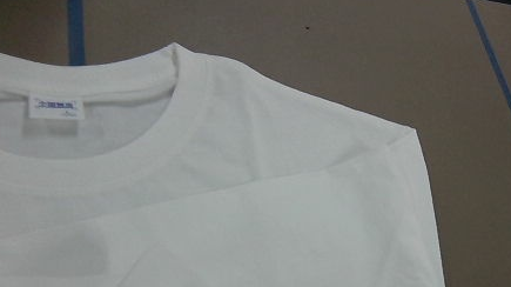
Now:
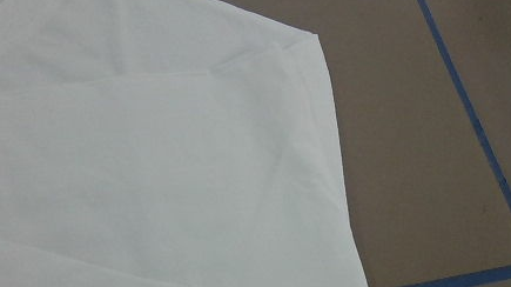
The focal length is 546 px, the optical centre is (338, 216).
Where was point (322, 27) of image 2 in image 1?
[417, 118]
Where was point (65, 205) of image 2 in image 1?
out of view
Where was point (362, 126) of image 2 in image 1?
[455, 216]
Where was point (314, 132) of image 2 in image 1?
[414, 224]
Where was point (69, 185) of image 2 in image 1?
[221, 285]
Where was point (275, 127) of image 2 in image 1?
[382, 222]
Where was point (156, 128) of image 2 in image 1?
[286, 228]
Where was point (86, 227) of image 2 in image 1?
out of view
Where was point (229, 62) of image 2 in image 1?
[342, 161]
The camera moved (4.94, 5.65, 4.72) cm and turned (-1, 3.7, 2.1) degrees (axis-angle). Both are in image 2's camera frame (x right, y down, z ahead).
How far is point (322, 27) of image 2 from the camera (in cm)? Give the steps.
In image 1: (417, 118)
Lens distortion: small
With the camera's turn undone = (417, 118) rotated by (1, -3.7, -2.1) degrees = (378, 107)
Disparity in y = 107 - 27 = 80 px
Pixels from centre = 107 - 216 = -109 px
Depth = (focal length · move down - pixels from centre · move ahead) / disparity = (546 · 5.65 - (-109) · 4.72) / 80 = (3084.9 - (-514.48)) / 80 = 3599.38 / 80 = 45.0 cm
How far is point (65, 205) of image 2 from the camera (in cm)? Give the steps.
In image 1: out of view, so can't triangulate
Estimated depth ≈ 28.5 cm
